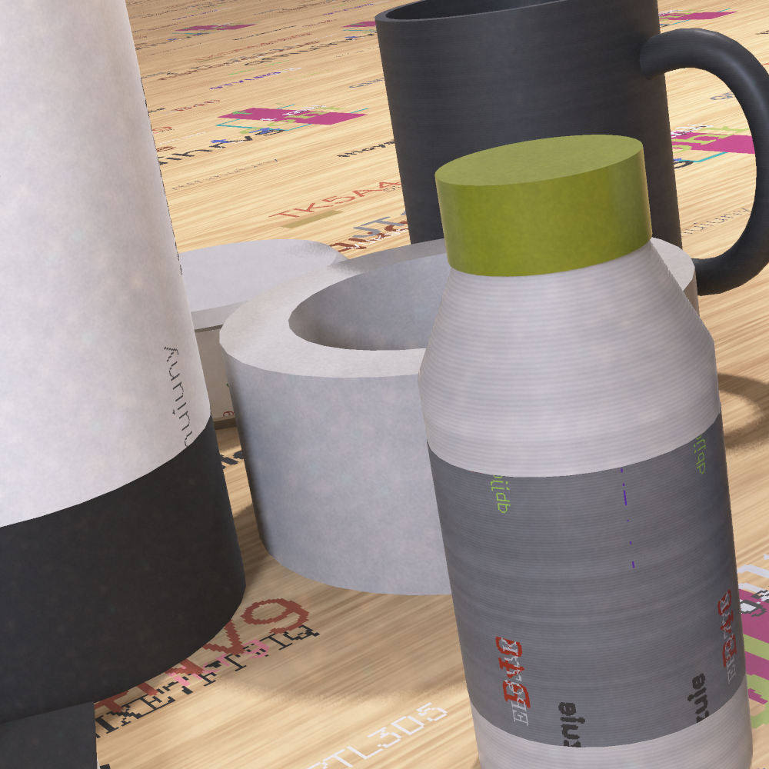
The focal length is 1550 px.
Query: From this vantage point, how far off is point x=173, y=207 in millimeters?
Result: From the lens, point x=173, y=207 is about 753 millimetres away.
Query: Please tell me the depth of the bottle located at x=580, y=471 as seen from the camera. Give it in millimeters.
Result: The z-distance from the camera to the bottle located at x=580, y=471 is 214 millimetres.
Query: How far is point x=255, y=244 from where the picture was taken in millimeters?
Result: The estimated depth of point x=255, y=244 from the camera is 488 millimetres.
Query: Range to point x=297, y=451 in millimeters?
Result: Looking through the camera, point x=297, y=451 is about 321 millimetres away.
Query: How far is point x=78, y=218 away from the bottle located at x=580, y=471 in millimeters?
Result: The bottle located at x=580, y=471 lies at a distance from point x=78, y=218 of about 112 millimetres.
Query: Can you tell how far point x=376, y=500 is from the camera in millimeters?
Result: Looking through the camera, point x=376, y=500 is about 314 millimetres away.
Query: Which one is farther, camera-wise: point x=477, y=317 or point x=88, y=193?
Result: Of point x=477, y=317 and point x=88, y=193, the more remote from the camera is point x=88, y=193.
